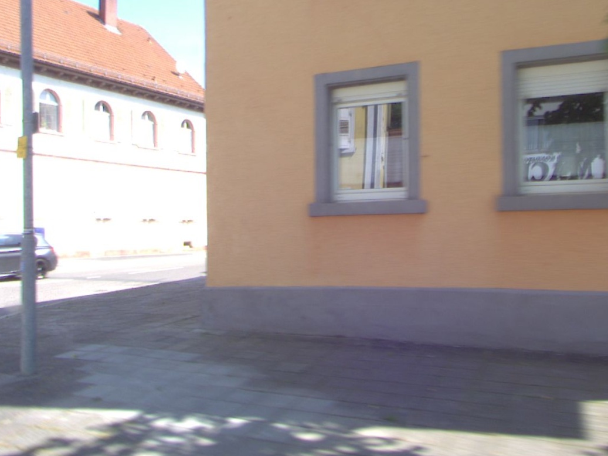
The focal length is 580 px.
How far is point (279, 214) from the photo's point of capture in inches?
282

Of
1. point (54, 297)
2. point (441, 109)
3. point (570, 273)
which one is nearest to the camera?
point (570, 273)

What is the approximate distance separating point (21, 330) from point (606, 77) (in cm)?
766

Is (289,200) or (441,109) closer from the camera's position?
(441,109)

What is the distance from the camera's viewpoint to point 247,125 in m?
7.30

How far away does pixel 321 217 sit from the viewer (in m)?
6.92

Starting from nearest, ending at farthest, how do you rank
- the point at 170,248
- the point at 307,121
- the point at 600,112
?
1. the point at 307,121
2. the point at 600,112
3. the point at 170,248

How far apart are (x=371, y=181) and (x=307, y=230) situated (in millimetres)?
966

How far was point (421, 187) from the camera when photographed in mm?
6475

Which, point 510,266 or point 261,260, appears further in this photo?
point 261,260

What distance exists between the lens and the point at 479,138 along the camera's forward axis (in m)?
6.28

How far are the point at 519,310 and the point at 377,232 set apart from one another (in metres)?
1.72

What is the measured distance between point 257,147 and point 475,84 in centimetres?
270

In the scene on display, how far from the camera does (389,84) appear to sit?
6.82 m

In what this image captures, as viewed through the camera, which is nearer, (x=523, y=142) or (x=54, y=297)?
(x=523, y=142)

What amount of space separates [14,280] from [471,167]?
575 inches

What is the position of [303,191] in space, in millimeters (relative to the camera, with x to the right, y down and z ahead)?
(-3, -427, 7047)

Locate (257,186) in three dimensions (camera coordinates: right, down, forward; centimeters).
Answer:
(-58, -50, 725)

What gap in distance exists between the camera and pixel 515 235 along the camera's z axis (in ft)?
20.2

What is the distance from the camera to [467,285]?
633 centimetres

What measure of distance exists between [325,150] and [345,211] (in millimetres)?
755

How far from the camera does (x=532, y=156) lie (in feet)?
20.8

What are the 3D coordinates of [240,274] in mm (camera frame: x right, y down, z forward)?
(-805, 558, 7317)
